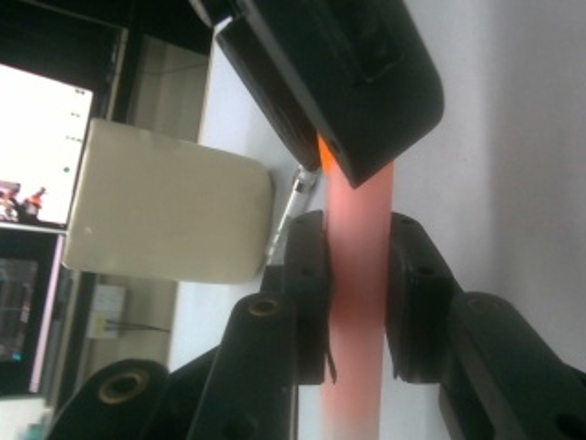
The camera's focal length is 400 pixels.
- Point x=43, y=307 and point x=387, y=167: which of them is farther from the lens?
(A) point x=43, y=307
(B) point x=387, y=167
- A
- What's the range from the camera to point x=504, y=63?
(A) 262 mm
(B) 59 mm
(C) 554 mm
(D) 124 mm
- D
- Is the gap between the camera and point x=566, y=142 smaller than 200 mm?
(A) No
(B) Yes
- B
